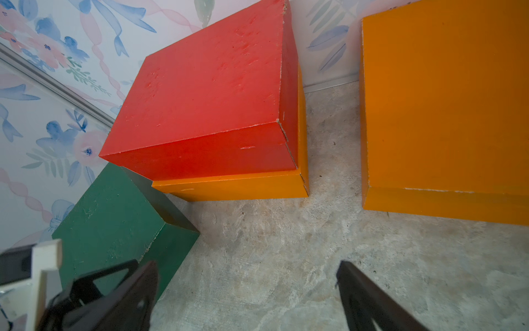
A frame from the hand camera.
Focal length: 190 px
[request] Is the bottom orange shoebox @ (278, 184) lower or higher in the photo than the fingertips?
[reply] higher
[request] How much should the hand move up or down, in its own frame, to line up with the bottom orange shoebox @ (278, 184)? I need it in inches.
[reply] down by 4 in
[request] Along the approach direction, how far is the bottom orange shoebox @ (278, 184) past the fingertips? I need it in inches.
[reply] 9 in
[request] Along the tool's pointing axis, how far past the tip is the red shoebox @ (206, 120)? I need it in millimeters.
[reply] 184 mm
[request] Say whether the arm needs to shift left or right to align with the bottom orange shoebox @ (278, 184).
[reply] right
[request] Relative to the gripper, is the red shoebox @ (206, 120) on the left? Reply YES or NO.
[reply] YES
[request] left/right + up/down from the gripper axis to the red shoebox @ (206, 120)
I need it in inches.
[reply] left by 3 in, then up by 1 in
